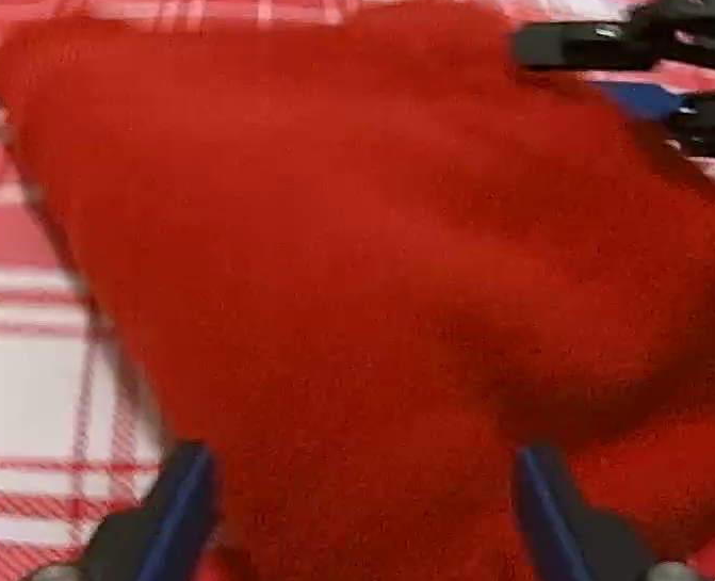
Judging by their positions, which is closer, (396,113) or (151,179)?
(151,179)

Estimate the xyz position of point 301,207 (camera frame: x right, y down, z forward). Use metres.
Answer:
(-0.014, -0.021, 0.162)

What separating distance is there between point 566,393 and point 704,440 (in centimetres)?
5.4

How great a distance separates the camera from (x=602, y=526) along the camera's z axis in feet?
0.291

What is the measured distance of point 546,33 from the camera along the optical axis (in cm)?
22.9

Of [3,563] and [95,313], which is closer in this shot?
[3,563]

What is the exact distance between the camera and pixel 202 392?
0.144 m

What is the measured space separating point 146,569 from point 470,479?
0.241ft

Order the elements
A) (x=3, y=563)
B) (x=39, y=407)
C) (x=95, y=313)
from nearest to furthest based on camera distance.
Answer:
1. (x=3, y=563)
2. (x=39, y=407)
3. (x=95, y=313)

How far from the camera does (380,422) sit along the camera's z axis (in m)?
0.133

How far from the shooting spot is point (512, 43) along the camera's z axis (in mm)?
234

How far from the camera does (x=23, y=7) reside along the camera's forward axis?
31.0cm

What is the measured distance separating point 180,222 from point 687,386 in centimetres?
14.4

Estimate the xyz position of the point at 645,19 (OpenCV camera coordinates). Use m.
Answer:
(0.092, -0.086, 0.180)

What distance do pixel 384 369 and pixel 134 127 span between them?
10.8cm

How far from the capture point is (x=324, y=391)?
0.136 meters

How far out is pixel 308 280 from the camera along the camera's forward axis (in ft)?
0.485

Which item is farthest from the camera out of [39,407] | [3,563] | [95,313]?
[95,313]

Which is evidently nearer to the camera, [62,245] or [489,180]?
[489,180]

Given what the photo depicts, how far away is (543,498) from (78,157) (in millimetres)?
162

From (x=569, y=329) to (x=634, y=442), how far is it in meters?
0.039

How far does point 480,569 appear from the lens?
0.125m

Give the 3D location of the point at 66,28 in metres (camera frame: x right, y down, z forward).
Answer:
(-0.116, -0.104, 0.227)
